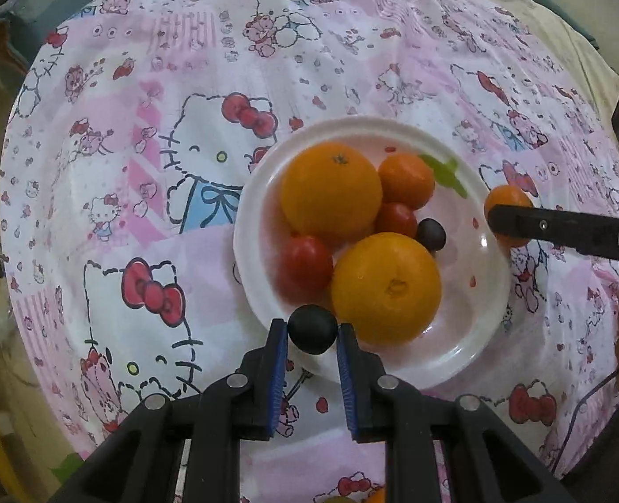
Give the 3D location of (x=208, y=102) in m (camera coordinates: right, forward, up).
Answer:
(-0.086, 0.198, 0.129)

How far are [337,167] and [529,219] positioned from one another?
117 millimetres

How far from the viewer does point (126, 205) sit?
0.507 feet

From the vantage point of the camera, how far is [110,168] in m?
0.159

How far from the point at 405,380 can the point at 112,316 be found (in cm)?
17.6

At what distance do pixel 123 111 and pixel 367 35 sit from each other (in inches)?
11.64

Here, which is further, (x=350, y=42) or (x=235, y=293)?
(x=350, y=42)

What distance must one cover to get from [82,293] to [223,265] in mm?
100

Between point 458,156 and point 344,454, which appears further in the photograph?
point 458,156

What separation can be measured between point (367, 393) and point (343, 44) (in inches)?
13.38

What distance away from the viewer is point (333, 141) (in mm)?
194

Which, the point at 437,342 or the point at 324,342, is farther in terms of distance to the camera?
the point at 437,342

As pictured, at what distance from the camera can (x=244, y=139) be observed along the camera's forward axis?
0.194 meters

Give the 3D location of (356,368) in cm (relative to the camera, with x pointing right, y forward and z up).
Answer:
(1.6, 8.7, -4.0)

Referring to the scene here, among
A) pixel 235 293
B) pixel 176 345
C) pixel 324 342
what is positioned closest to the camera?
pixel 324 342

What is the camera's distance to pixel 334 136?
0.634 feet

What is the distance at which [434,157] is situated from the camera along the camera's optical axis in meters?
0.199

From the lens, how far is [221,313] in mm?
151

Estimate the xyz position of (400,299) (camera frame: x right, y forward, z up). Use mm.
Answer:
(44, 125, -23)

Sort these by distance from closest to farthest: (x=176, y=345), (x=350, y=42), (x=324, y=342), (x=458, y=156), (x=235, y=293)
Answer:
(x=324, y=342) < (x=176, y=345) < (x=235, y=293) < (x=458, y=156) < (x=350, y=42)

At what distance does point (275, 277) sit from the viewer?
0.516 feet

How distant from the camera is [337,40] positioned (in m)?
0.248

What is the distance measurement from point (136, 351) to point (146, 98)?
211 mm
